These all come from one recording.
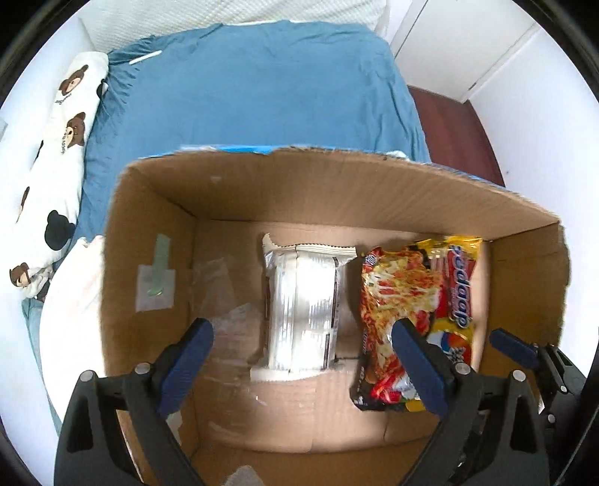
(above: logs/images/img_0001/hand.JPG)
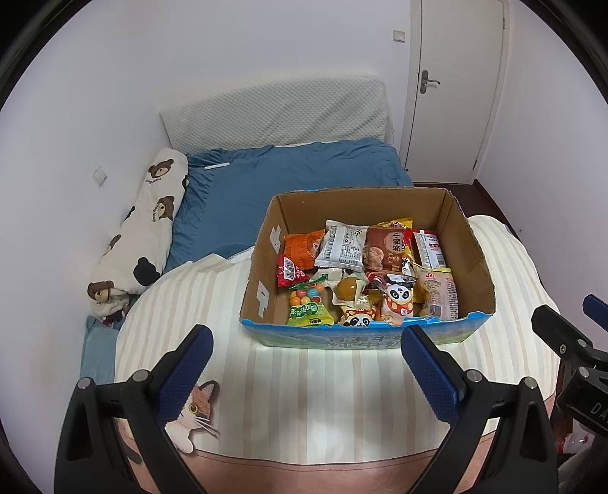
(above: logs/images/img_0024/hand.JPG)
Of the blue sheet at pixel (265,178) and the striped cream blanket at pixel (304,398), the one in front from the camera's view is the striped cream blanket.
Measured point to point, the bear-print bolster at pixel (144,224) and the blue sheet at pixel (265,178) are 64.9 cm apart.
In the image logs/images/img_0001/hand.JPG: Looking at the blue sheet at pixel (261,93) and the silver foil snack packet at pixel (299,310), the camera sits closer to the silver foil snack packet.
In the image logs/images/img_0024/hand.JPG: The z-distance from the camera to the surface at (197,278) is 41.2 cm.
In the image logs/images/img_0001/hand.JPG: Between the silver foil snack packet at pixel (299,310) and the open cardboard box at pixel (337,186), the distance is 8.6 cm.
